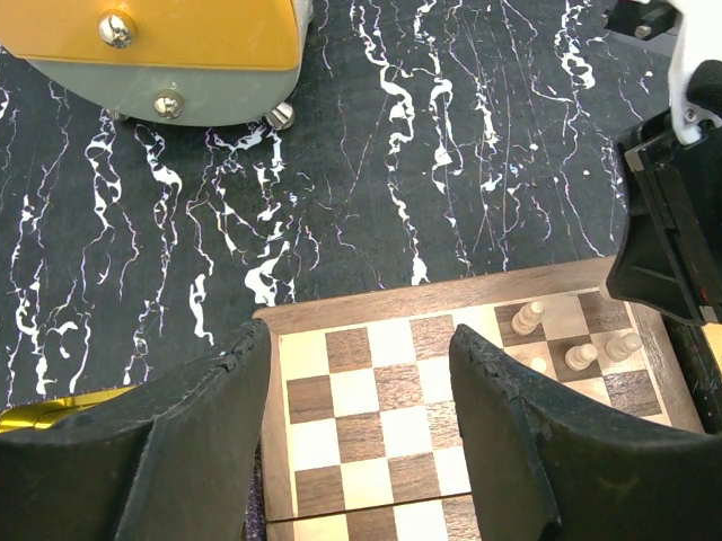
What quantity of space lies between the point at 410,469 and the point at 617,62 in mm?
406

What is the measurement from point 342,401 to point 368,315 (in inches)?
2.50

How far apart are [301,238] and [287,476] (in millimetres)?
183

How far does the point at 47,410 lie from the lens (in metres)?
0.337

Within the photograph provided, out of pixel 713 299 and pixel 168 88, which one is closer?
pixel 713 299

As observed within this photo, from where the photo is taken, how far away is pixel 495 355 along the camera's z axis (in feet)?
0.365

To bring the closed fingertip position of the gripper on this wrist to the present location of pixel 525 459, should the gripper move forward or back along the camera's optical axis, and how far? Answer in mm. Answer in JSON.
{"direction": "back", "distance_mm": 71}

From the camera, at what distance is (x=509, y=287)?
0.352 metres

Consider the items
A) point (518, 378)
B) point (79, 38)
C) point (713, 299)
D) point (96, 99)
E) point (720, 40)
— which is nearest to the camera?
point (518, 378)

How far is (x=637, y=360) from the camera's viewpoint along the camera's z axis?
1.078ft

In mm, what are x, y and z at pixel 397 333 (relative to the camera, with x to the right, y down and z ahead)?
(26, 44, 346)

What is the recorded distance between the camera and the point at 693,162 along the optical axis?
0.197m

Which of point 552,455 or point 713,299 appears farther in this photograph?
point 713,299

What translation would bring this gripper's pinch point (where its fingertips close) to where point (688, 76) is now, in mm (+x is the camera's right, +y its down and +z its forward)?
(131, -96, 42)

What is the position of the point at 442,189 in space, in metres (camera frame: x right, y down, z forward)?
(0.069, -0.068, 0.413)

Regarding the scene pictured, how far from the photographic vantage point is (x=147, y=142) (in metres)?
0.449

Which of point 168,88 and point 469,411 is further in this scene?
point 168,88

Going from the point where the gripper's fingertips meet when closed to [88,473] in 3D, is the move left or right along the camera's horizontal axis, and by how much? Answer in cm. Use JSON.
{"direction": "left", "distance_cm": 2.8}

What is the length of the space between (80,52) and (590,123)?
41.0 cm

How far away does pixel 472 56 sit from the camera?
0.461 meters

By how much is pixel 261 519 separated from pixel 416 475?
0.339ft

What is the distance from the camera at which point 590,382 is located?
0.325m

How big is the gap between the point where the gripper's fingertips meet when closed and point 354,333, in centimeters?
20.1

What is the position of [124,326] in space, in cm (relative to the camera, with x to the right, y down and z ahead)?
(-18.8, 4.5, 38.8)

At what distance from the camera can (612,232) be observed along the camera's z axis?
0.389 meters

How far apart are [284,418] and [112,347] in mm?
158

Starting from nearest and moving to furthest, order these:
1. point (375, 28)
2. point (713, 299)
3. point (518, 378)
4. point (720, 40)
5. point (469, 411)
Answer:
point (518, 378) → point (469, 411) → point (720, 40) → point (713, 299) → point (375, 28)
